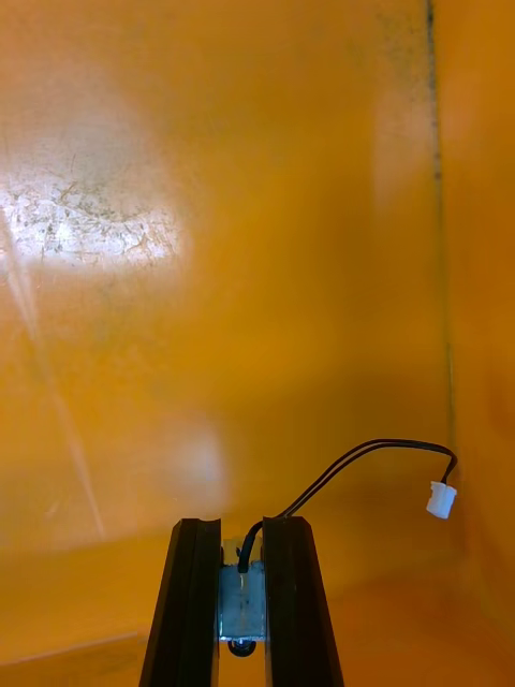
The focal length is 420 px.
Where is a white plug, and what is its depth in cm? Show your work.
Position in the image: (442, 499)
Edge pixels: (431, 497), (452, 504)
Span in the image = √((452 - 431)² + (504 - 497)²) = 22 px
Real span ≈ 1.0 cm
Distance = focal length × real span / span in the image = 420 × 1.0 / 22 = 19.1 cm
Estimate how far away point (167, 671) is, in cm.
6.6
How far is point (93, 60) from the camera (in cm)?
13.2
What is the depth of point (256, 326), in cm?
15.8
